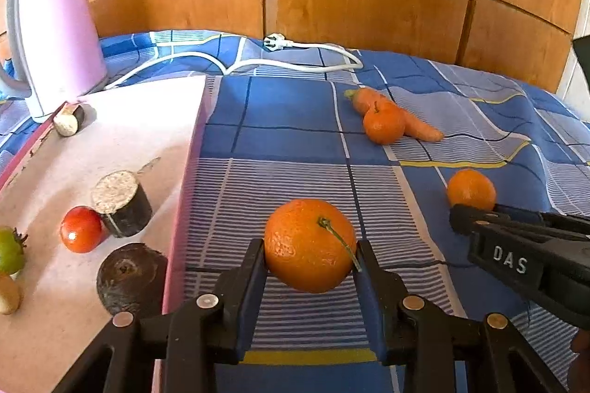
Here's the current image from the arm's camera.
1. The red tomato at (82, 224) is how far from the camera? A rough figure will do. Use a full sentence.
Measured from the camera, the red tomato at (82, 224) is 5 inches away.
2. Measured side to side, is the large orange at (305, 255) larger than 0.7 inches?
Yes
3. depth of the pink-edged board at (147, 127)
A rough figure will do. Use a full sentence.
The pink-edged board at (147, 127) sits 9 inches from the camera.
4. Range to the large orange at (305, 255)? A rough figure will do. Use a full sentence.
The camera sees the large orange at (305, 255) at a depth of 4 inches.
